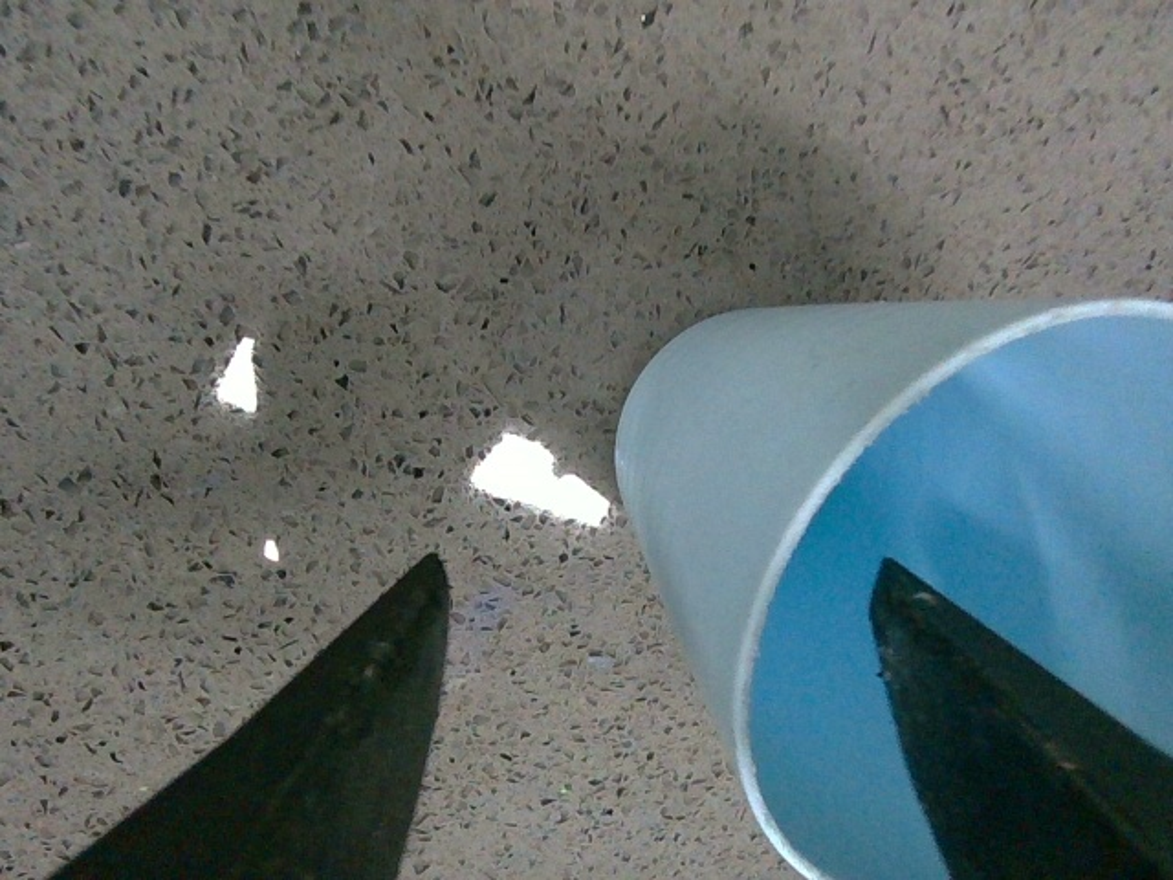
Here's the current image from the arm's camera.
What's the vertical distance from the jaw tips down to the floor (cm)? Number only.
5.4
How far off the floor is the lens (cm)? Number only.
14.0
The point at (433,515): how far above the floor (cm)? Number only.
0.0
